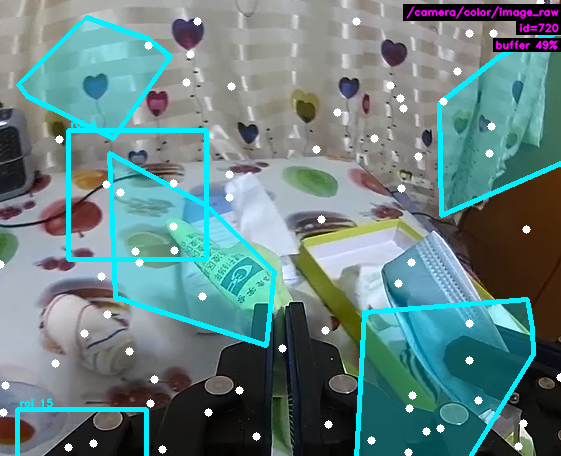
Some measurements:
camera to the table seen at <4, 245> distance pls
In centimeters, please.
34.6 centimeters
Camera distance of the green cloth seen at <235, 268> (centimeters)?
13.7 centimeters
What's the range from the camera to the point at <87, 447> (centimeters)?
5.4 centimeters
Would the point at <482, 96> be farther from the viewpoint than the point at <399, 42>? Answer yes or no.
yes
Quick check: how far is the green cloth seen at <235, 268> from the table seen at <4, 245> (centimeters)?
38.8 centimeters
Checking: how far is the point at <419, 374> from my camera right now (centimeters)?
25.0 centimeters
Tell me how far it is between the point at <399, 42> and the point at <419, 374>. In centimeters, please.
72.8 centimeters
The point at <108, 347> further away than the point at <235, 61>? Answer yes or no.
no
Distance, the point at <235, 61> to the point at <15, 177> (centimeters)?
43.8 centimeters
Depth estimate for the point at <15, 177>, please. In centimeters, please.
41.5 centimeters
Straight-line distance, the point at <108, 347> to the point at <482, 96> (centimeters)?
103.1 centimeters
